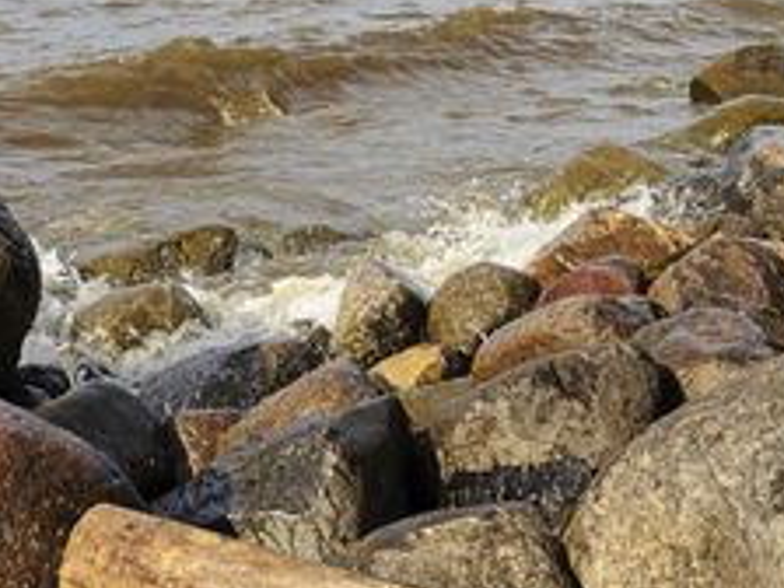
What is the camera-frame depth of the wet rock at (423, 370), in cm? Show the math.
Edges: (378, 379), (459, 353)
Real span parallel to the image plane ≈ 35.4 cm
Apparent span = √((459 - 378)² + (379 - 353)²) = 85 px
Focal length ≈ 1620 px
Distance = focal length × real span / apparent span = 1620 × 35.4 / 85 = 674.7 cm
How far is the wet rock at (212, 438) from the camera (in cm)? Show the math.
Edges: (173, 420), (241, 420)
Real span parallel to the image plane ≈ 25.1 cm
Apparent span = 241 - 173 = 68 px
Distance = focal length × real span / apparent span = 1620 × 25.1 / 68 = 598.0 cm
